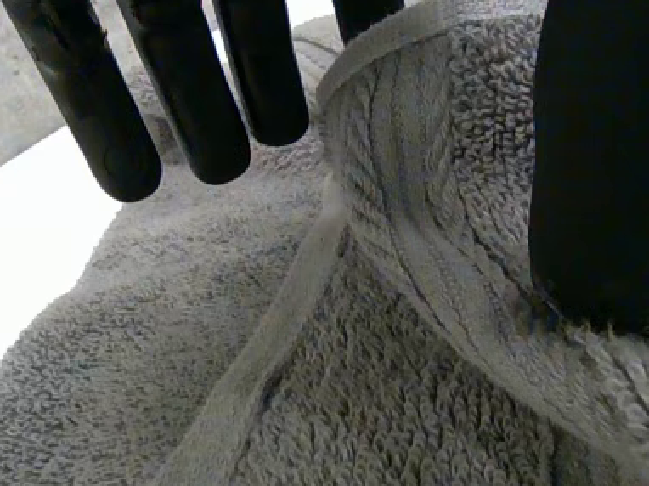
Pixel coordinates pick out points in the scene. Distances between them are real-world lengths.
[request] Judging from the image, how far is the spot at (204, 281) from the spot at (34, 369)?
[reply] 49 mm
[request] Judging from the image, how far is the spot at (84, 308) from the spot at (286, 257)?
[reply] 62 mm
[request] Judging from the image, how far is the spot at (135, 298) from the spot at (189, 260)?
[reply] 20 mm
